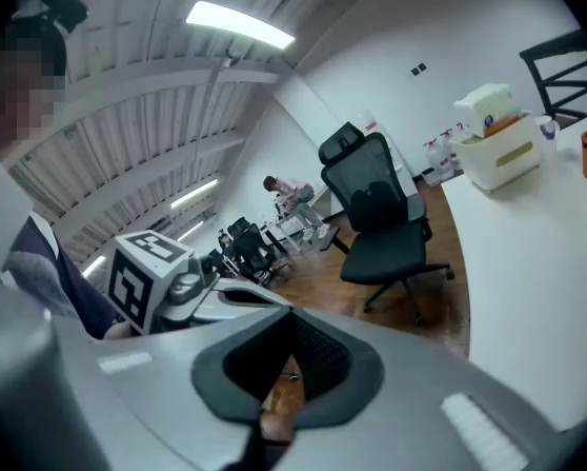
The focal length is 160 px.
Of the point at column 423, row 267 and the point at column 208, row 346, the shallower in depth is the point at column 208, row 346.
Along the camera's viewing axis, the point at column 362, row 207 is 1.108 m out.
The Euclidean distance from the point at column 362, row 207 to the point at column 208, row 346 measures 1.213 m.
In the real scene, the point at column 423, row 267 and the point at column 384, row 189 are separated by 0.559 m, point to point.
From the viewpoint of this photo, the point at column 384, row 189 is 0.958 m away.
